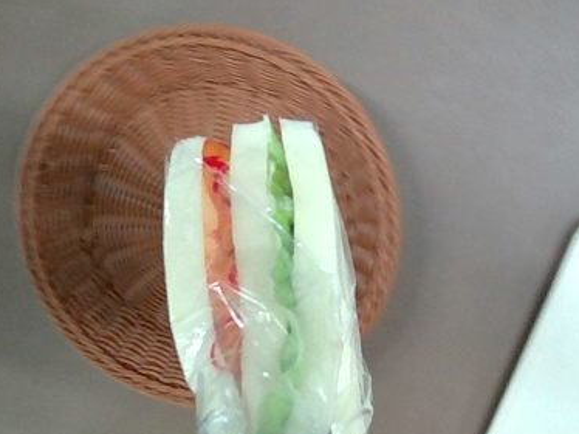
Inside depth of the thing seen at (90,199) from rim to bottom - 43 mm
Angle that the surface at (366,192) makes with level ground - 58 degrees
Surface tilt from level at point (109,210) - 1 degree
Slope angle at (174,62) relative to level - 50 degrees
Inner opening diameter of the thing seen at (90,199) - 267 mm
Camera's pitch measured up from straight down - 12 degrees
